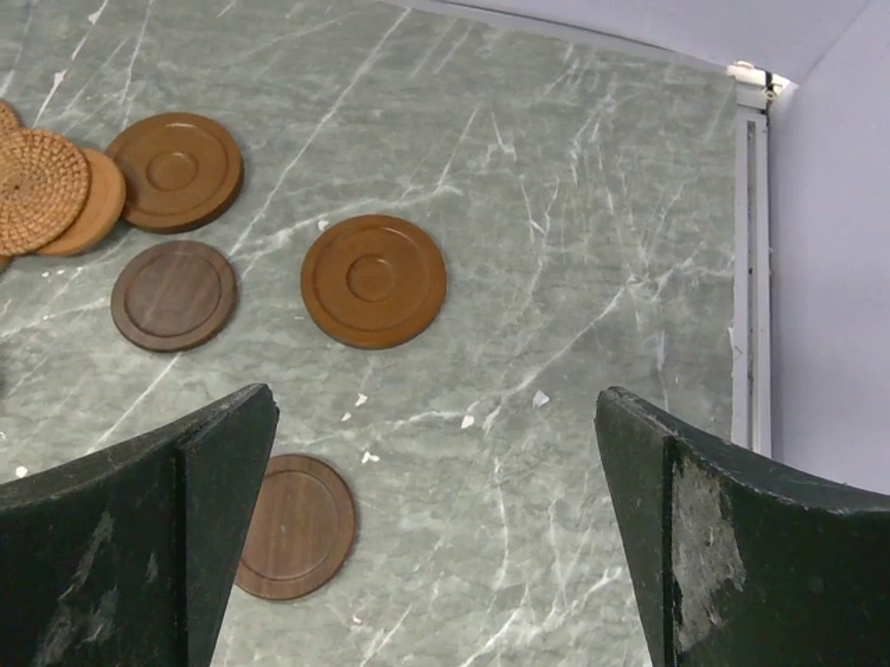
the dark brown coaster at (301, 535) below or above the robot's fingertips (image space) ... below
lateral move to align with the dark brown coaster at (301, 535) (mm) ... left: 97
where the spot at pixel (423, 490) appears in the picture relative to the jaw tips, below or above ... below
